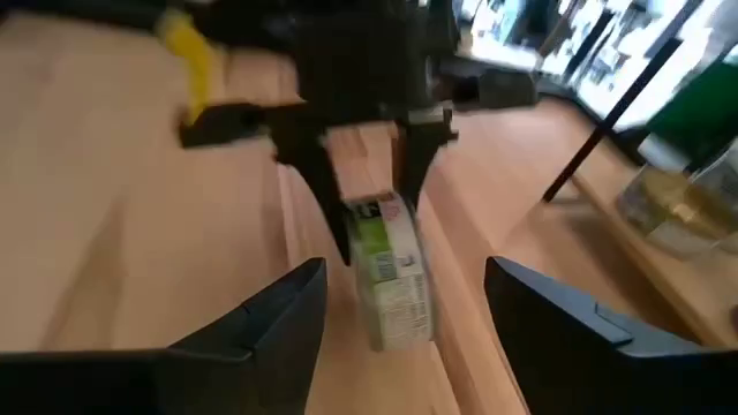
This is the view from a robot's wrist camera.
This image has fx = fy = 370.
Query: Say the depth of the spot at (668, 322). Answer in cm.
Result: 32.3 cm or so.
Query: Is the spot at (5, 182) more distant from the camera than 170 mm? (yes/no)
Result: yes
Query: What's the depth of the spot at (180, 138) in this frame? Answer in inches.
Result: Looks like 6.8 in.
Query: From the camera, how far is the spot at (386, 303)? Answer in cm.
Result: Approximately 16.5 cm.
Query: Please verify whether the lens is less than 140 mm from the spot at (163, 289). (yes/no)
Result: no
